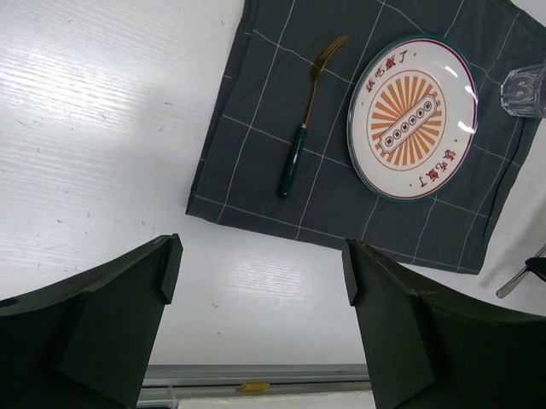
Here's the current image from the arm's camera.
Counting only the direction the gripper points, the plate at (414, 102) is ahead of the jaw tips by 288 mm.
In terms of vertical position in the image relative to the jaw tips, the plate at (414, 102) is further up.
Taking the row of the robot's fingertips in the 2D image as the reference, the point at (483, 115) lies above it.
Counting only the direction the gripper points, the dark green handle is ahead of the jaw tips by 199 mm.
